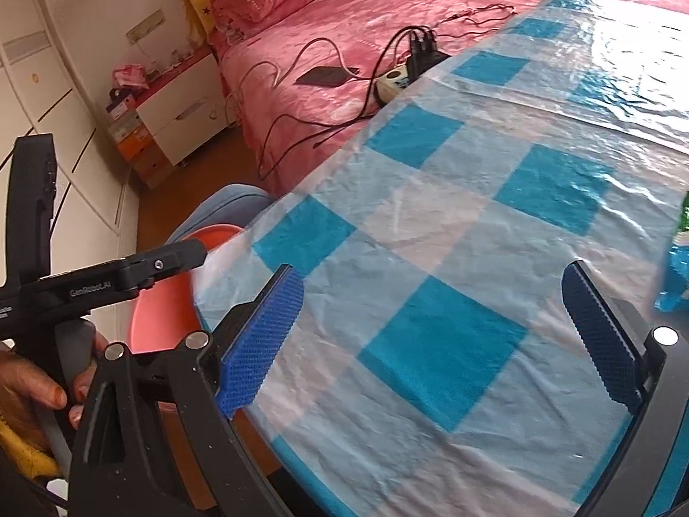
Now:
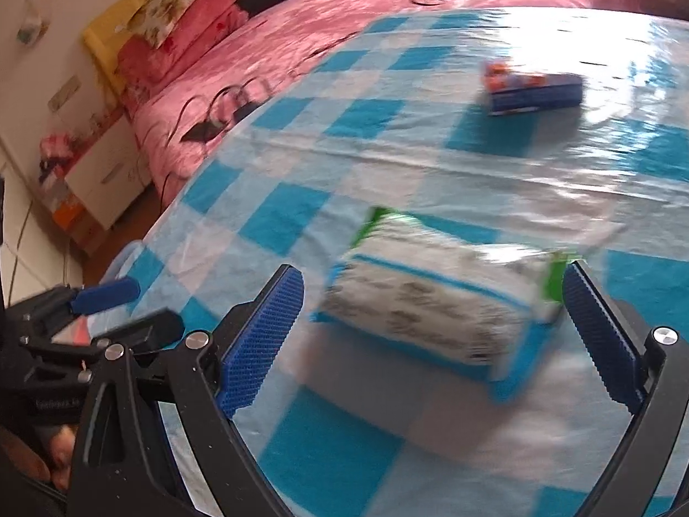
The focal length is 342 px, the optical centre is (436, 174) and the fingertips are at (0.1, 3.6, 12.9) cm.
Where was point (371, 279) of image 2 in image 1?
out of view
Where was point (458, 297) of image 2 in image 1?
out of view
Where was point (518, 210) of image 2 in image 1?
out of view
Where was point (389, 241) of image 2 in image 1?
out of view
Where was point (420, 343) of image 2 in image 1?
out of view
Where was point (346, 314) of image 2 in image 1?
out of view
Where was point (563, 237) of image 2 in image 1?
out of view
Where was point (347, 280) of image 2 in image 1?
out of view
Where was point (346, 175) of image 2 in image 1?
[620, 151]
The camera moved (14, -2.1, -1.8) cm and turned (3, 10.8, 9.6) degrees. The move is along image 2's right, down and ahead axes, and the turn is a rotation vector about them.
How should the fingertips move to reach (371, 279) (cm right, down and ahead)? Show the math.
Same point in image 1: out of view, so can't triangulate
Estimated depth ≈ 13.6 cm
Right of the camera ≈ -2.7 cm
Down from the camera ≈ 4.4 cm
Offset = (right, down, depth) - fingertips = (-2.7, 4.4, 13.6) - (0.1, 3.6, 12.9) = (-2.8, 0.8, 0.7) cm
Between the fingers? maybe
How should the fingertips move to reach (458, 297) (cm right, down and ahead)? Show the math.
Same point in image 1: out of view, so can't triangulate
Estimated depth ≈ 11.9 cm
Right of the camera ≈ 0.8 cm
Down from the camera ≈ 4.5 cm
Offset = (right, down, depth) - fingertips = (0.8, 4.5, 11.9) - (0.1, 3.6, 12.9) = (0.7, 0.9, -1.0) cm
Between the fingers? yes
